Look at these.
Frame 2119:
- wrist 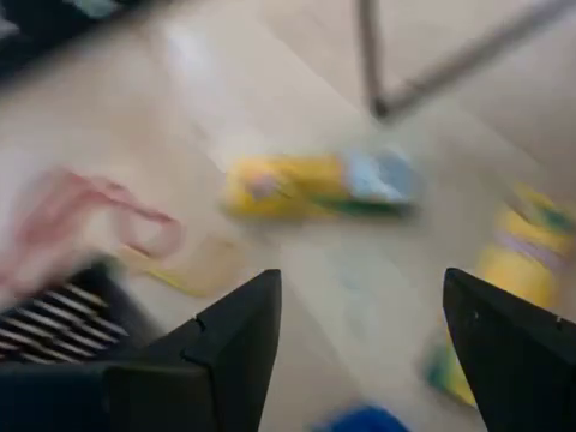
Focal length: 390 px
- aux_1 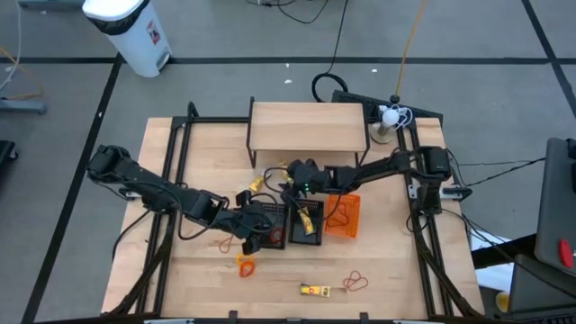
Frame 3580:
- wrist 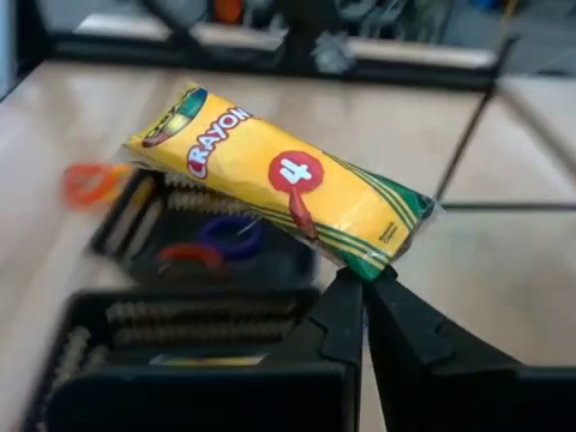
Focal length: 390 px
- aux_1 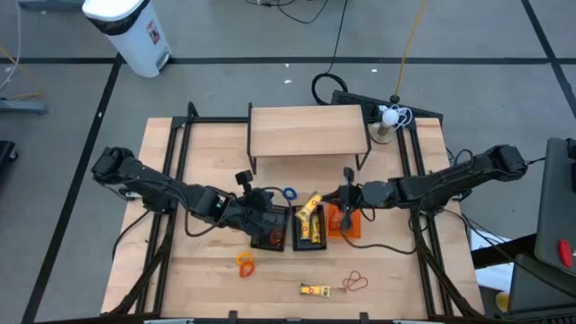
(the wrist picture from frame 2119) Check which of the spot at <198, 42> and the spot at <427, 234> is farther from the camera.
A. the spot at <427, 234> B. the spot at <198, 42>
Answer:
B
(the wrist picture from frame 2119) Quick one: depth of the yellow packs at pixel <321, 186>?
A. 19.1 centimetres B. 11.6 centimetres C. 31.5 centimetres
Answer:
A
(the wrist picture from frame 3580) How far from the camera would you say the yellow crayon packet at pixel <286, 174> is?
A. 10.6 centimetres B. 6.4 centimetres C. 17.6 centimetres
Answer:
A
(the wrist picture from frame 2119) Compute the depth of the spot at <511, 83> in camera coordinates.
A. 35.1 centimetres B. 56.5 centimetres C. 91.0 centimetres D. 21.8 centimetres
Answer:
D
